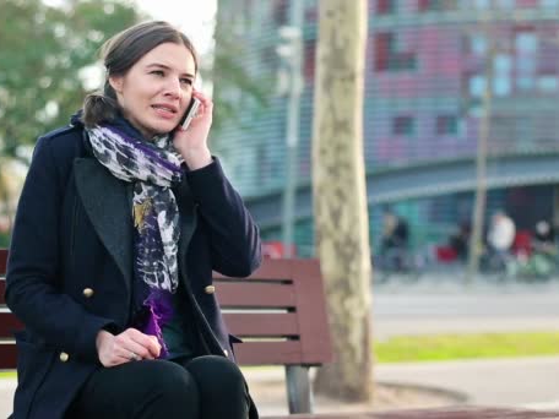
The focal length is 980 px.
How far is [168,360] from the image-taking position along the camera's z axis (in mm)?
2655

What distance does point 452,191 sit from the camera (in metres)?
35.6

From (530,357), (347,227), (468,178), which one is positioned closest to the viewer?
(347,227)

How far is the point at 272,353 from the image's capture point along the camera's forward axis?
12.9ft

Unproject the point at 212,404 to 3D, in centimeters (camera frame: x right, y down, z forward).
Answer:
(-18, 53, 264)

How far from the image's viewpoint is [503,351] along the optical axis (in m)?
10.1

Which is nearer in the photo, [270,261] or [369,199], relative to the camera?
[270,261]

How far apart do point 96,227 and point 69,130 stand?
14.3 inches

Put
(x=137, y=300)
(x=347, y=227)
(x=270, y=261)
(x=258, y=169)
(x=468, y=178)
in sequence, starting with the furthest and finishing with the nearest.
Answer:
1. (x=258, y=169)
2. (x=468, y=178)
3. (x=347, y=227)
4. (x=270, y=261)
5. (x=137, y=300)

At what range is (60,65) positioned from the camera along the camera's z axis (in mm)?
23835

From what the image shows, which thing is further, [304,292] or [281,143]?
[281,143]

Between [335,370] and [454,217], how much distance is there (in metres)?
32.3

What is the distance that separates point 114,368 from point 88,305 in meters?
0.24

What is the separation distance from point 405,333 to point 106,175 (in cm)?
959

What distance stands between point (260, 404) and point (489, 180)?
2999cm

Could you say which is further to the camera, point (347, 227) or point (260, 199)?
point (260, 199)

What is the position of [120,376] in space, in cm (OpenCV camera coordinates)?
(-42, 44, 257)

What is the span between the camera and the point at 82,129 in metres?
2.96

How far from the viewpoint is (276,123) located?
137 feet

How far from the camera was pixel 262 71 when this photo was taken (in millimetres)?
42782

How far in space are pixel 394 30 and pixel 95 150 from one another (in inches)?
1540

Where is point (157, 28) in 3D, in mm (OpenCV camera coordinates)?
(-360, -534, 2887)

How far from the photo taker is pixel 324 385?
656 centimetres
